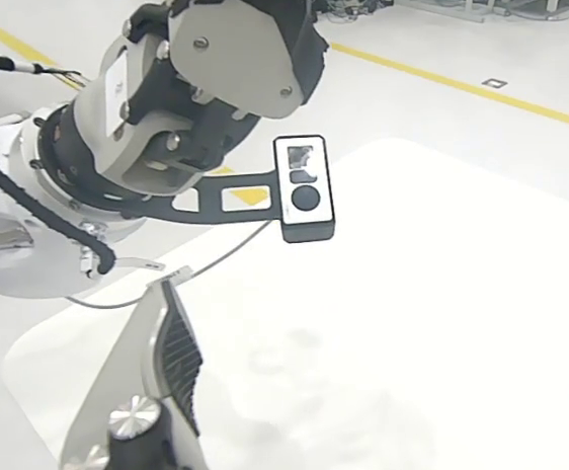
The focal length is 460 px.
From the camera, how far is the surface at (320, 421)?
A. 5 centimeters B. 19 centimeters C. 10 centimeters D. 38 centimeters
D
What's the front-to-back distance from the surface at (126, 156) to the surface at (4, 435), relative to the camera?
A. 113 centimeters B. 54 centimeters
A
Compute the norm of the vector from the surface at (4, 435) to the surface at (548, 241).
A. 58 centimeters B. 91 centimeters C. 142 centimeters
C
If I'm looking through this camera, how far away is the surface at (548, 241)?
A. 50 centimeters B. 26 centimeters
A
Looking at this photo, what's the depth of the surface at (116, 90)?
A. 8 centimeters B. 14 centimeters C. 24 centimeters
C
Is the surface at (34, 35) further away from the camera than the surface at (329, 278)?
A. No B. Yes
B
